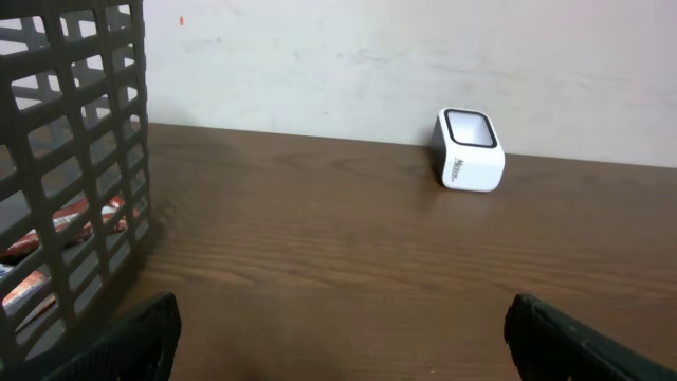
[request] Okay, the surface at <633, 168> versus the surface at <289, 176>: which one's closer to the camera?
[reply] the surface at <289, 176>
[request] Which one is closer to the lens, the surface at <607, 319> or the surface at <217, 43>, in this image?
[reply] the surface at <607, 319>
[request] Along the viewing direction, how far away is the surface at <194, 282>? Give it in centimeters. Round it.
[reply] roughly 31 centimeters
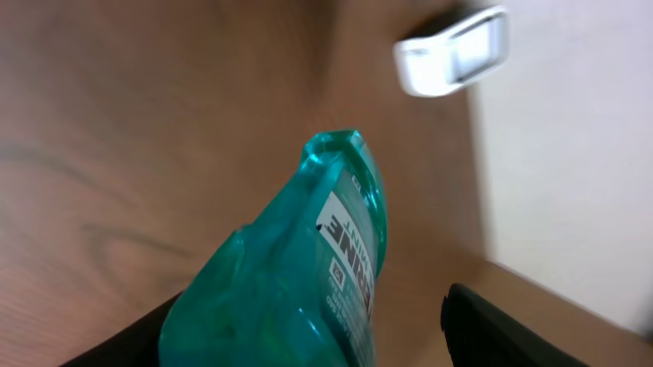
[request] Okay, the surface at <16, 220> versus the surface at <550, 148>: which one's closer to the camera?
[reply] the surface at <16, 220>
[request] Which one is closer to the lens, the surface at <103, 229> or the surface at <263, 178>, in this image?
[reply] the surface at <103, 229>
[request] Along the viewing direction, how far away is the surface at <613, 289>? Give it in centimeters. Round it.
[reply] roughly 72 centimeters
